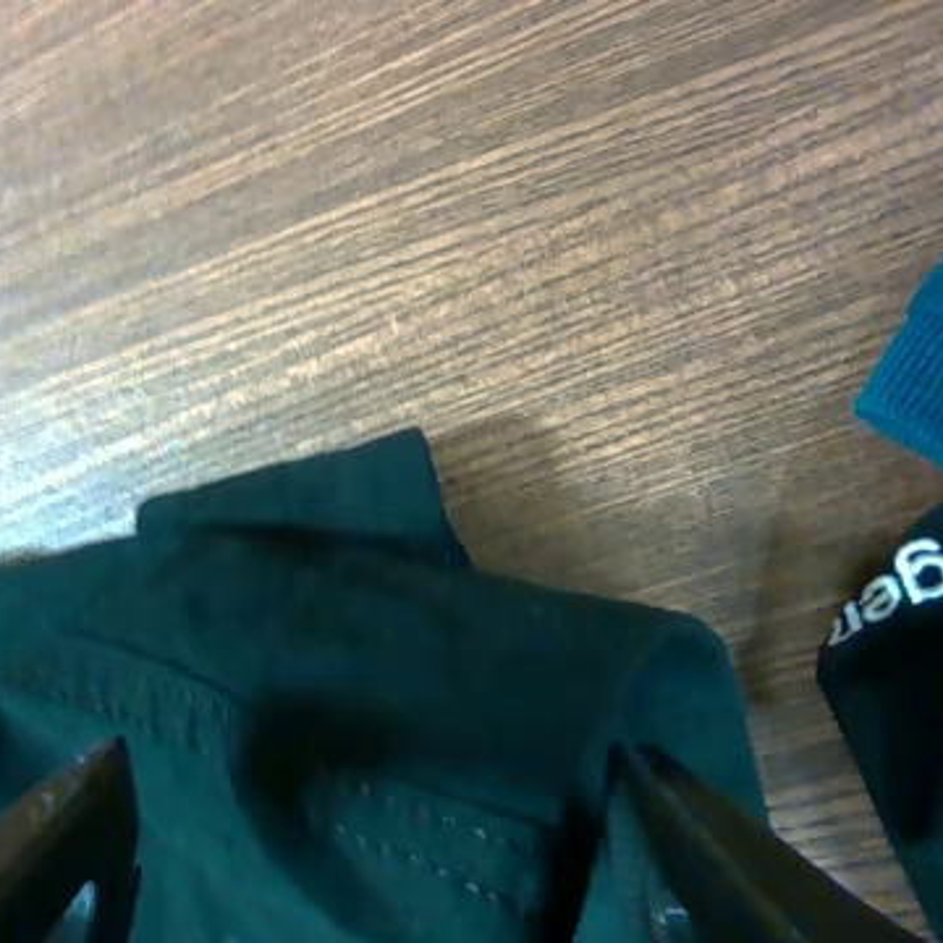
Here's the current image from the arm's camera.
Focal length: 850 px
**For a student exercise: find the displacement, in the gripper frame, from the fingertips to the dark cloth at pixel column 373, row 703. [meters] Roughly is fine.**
left by 0.00m / up by 0.00m / forward by 0.01m

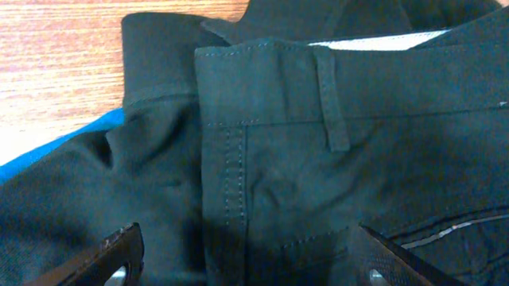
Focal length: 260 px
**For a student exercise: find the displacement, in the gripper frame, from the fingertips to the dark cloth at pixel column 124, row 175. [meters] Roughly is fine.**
left by 0.06m / up by 0.01m / forward by 0.03m

